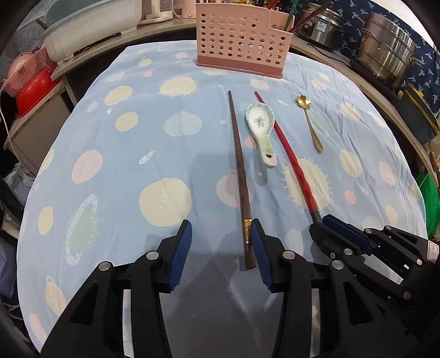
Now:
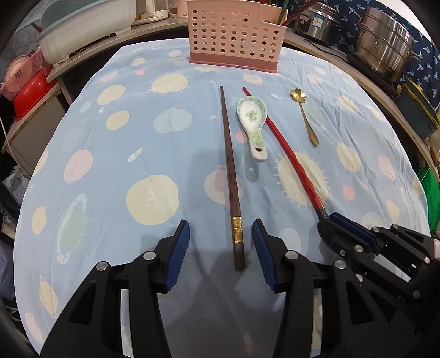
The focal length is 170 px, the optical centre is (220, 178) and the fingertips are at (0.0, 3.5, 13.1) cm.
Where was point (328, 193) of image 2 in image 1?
[329, 197]
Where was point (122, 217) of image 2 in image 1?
[135, 219]
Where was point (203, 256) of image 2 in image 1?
[215, 256]
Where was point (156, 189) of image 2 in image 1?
[168, 191]
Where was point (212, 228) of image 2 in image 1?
[224, 230]
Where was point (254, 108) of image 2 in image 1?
[262, 115]
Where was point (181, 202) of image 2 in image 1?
[194, 204]
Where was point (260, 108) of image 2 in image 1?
[268, 114]
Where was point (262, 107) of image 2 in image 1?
[270, 114]
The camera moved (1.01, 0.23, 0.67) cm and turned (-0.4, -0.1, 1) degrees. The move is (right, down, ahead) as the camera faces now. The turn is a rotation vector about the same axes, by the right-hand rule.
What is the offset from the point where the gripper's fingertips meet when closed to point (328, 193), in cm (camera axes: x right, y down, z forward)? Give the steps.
In image 1: (329, 197)
Lens distortion: too large to triangulate
Estimated depth ≈ 14.8 cm
Right of the camera ≈ 11.1 cm
Down from the camera ≈ 1.5 cm
From the fingertips = (right, down, depth) - fingertips = (11.1, 1.5, 14.8) - (0.0, 3.5, 13.1) = (11.1, -2.0, 1.7) cm
Is that point where the fingertips would close? no
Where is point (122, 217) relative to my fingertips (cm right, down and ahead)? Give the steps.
In image 1: (135, 219)
Lens distortion: too large to triangulate
Estimated depth ≈ 12.2 cm
Right of the camera ≈ -8.1 cm
Down from the camera ≈ 3.2 cm
From the fingertips = (right, down, depth) - fingertips = (-8.1, 3.2, 12.2) - (0.0, 3.5, 13.1) = (-8.1, -0.3, -0.9) cm
Is that point where the fingertips would close? no
